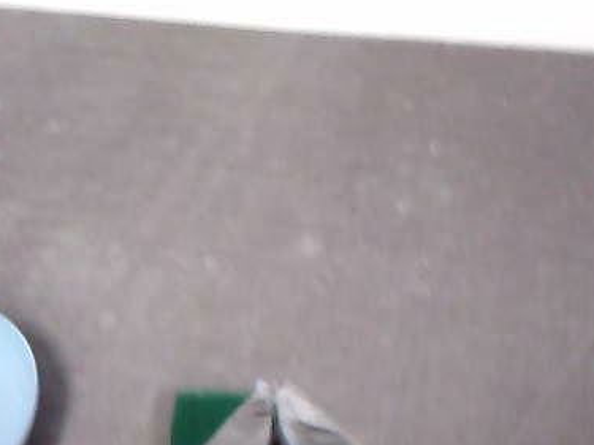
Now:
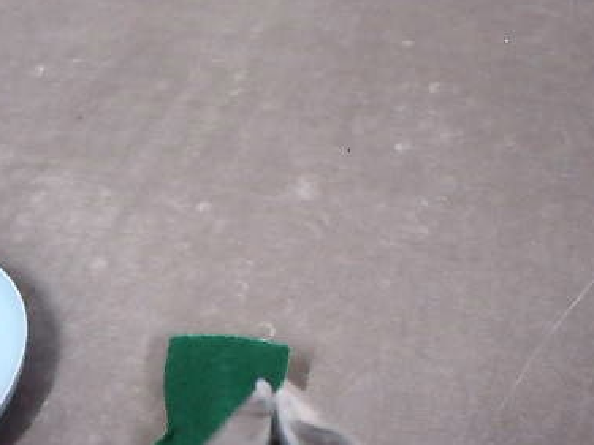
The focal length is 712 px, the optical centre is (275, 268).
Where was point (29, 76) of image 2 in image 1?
[43, 133]
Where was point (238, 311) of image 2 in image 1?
[243, 367]
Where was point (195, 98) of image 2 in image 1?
[203, 156]
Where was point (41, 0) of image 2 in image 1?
[56, 59]
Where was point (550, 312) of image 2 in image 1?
[548, 372]
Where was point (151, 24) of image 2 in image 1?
[161, 83]
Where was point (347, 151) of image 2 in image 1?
[350, 209]
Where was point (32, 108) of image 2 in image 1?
[45, 164]
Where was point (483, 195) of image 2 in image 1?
[482, 254]
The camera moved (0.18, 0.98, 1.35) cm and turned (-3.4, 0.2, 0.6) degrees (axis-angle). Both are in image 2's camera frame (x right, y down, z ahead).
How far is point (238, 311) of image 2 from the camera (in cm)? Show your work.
Same point in image 1: (243, 367)
Lens distortion: small
Without the rotation = (243, 367) rotated by (3.4, -0.2, -0.6) degrees = (242, 325)
Shift in y = 325 - 311 = 14 px
Pixels from centre = 325 - 268 = 57 px
Depth = (focal length · move down - pixels from centre · move ahead) / shift = (712 · 0.98 - 57 · 1.35) / 14 = (697.76 - 76.95) / 14 = 620.81 / 14 = 44.3 cm
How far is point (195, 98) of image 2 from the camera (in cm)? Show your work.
Same point in image 1: (203, 156)
Lens distortion: small
Without the rotation = (203, 156) rotated by (3.4, -0.2, -0.6) degrees = (198, 113)
Shift in y = 113 - 98 = 15 px
Pixels from centre = 113 - 268 = -155 px
Depth = (focal length · move down - pixels from centre · move ahead) / shift = (712 · 0.98 - (-155) · 1.35) / 15 = (697.76 - (-209.25)) / 15 = 907.01 / 15 = 60.5 cm
